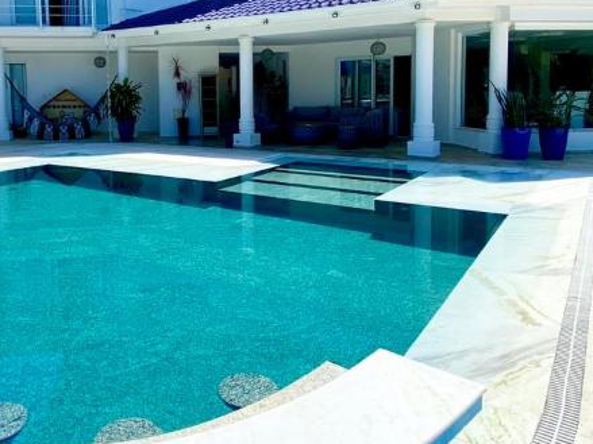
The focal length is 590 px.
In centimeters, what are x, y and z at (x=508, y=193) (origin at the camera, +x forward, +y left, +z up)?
(999, -326, 54)

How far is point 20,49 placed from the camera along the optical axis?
54.5 feet

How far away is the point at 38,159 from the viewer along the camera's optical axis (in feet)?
45.1

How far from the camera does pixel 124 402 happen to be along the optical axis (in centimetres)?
441

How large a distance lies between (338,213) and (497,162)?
16.4 ft

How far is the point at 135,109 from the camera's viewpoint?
56.7 ft

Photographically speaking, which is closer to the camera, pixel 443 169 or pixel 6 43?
pixel 443 169

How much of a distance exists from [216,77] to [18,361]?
1483 cm

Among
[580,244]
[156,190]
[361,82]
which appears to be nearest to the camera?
[580,244]

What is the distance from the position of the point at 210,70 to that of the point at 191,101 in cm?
117

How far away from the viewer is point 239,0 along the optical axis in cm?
1596

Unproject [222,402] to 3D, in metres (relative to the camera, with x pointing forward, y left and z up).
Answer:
(4.44, 0.56, -1.24)

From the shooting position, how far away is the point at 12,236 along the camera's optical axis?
819 centimetres

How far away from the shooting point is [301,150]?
50.9 feet

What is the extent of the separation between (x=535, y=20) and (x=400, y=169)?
4346 mm

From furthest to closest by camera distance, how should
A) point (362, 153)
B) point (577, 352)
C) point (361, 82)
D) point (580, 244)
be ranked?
point (361, 82)
point (362, 153)
point (580, 244)
point (577, 352)

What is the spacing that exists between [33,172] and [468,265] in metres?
9.75

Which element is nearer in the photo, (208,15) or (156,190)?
(156,190)

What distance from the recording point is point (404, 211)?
380 inches

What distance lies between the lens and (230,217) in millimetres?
9434

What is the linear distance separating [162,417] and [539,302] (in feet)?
10.9

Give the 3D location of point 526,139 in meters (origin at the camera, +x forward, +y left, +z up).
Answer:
(13.13, -4.71, 1.83)

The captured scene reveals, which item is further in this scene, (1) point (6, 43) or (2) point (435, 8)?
(1) point (6, 43)
